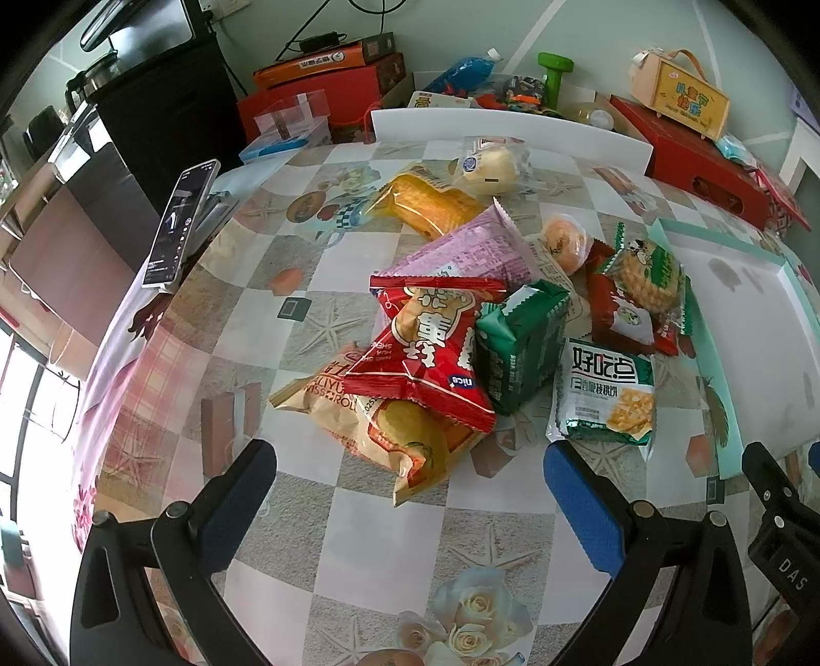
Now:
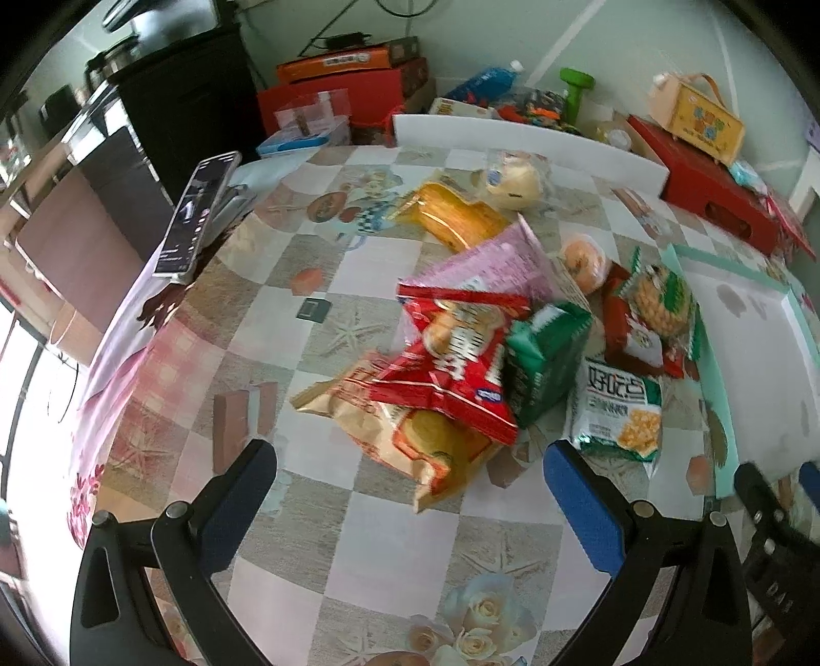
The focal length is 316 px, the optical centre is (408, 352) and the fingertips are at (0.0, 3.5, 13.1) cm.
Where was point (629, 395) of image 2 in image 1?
[618, 375]
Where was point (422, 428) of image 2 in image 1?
[396, 418]
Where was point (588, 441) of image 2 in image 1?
[576, 425]
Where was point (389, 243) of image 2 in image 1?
[367, 237]
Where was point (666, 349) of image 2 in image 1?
[657, 326]
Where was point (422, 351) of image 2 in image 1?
[390, 340]
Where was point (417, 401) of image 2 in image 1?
[390, 391]
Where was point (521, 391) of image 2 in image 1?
[499, 375]
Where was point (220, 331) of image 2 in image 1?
[205, 337]
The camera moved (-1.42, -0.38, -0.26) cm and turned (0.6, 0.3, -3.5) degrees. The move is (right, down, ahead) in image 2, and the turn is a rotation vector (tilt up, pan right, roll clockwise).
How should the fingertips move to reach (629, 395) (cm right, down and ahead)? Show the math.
Match in image 1: (618, 375)
Lens distortion: too large to triangulate
Depth ≈ 15.2 cm
Right of the camera ≈ 13.1 cm
Down from the camera ≈ 2.5 cm
Offset = (right, down, depth) - fingertips = (13.1, 2.5, 15.2) - (0.0, 3.5, 13.1) = (13.1, -1.0, 2.1) cm
Between the fingers? no
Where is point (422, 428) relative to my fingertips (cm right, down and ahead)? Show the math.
Match in image 1: (396, 418)
Lens distortion: small
With the camera's turn undone = (396, 418) rotated by (-0.6, -0.3, 3.5) degrees = (390, 421)
Shift in x = 390 - 422 = -32 px
Pixels from centre = 390 - 408 = -18 px
Depth = (focal length × move right - pixels from centre × move ahead) / shift = (316 × (-1.42) - (-18) × (-0.26)) / (-32) = (-448.72 - 4.68) / (-32) = -453.4 / (-32) = 14.2 cm
Right of the camera = (x - centre x) × depth / focal length = (422 - 408) × 14.2 / 316 = 0.6 cm
Down from the camera = (y - centre y) × depth / focal length = (428 - 352) × 14.2 / 316 = 3.4 cm
Offset = (right, down, depth) - fingertips = (0.6, 3.4, 14.2) - (0.0, 3.5, 13.1) = (0.6, -0.1, 1.1) cm
Between the fingers? maybe
